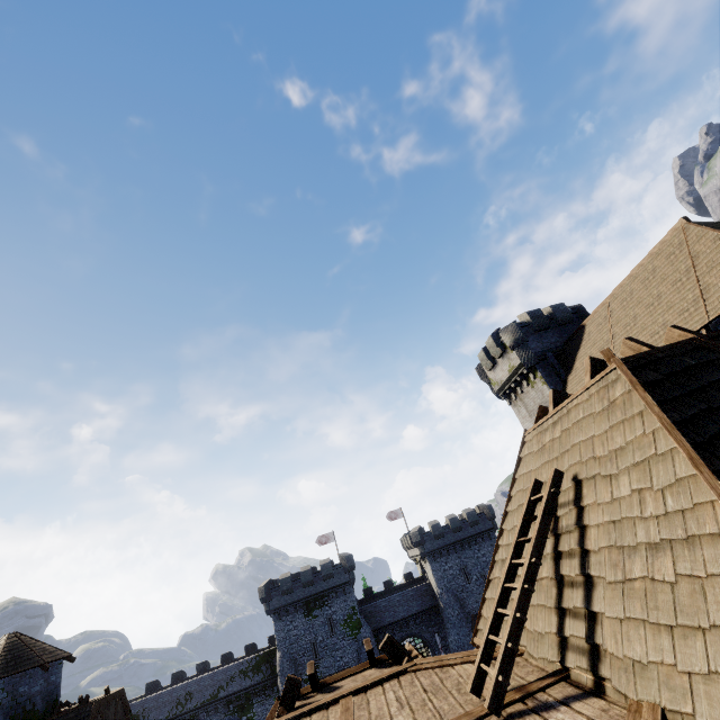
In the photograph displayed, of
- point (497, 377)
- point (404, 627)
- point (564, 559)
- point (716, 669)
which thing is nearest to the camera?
point (716, 669)

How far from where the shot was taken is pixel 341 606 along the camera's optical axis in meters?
43.1

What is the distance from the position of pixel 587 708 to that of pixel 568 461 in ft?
9.34

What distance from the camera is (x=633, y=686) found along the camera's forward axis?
11.0ft

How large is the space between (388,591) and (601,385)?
5435 centimetres

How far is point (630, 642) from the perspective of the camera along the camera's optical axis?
3.52m

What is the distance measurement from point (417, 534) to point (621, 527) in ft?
156

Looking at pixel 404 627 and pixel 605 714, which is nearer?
pixel 605 714

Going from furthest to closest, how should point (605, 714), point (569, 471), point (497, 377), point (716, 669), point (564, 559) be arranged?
point (497, 377) > point (569, 471) > point (564, 559) > point (605, 714) > point (716, 669)

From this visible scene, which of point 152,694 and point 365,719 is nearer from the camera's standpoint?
point 365,719

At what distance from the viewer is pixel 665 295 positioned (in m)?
18.0

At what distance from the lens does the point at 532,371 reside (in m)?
27.8

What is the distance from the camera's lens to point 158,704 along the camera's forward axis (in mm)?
40188

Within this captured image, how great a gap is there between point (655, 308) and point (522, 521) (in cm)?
1884

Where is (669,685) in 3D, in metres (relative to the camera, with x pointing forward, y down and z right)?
(3.02, 2.73, 2.60)

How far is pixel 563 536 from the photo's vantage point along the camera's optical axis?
5.17 meters

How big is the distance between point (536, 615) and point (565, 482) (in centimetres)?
200

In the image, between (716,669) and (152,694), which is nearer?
(716,669)

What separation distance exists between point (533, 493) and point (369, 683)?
451 centimetres

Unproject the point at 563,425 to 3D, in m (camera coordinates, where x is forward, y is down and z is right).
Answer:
(5.94, 1.09, 3.35)

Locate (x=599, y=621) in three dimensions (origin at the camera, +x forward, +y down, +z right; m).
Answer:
(4.03, 2.93, 2.68)

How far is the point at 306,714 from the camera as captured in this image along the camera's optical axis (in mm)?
6168

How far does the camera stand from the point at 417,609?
4556cm
